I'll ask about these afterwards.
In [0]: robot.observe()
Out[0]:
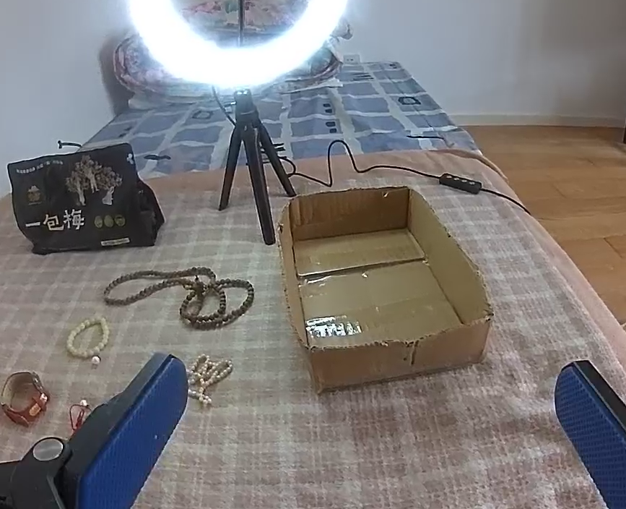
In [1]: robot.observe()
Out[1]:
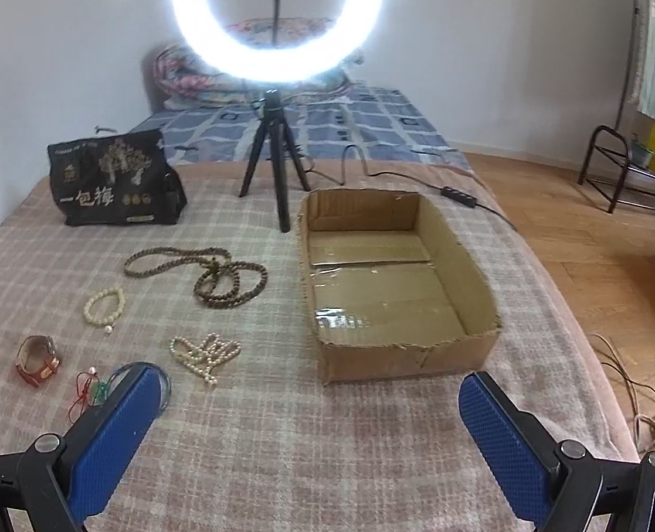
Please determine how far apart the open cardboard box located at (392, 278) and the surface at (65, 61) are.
approx 0.934 m
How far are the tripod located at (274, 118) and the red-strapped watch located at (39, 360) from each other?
0.444 m
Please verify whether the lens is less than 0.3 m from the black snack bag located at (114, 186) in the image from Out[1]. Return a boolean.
False
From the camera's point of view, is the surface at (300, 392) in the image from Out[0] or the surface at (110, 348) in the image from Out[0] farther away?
The surface at (110, 348) in the image from Out[0].
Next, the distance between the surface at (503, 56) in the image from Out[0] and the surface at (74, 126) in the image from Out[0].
The distance is about 1.730 m.
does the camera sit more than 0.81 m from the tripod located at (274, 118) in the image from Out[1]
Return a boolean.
False
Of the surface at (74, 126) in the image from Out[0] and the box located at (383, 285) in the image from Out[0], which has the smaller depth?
Should be the box located at (383, 285) in the image from Out[0].
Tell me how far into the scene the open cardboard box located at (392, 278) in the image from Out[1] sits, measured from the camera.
Its depth is about 0.429 m.
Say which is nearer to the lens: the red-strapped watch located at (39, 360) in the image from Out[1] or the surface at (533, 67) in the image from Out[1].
I'd say the red-strapped watch located at (39, 360) in the image from Out[1].
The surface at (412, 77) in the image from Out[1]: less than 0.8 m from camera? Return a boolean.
False
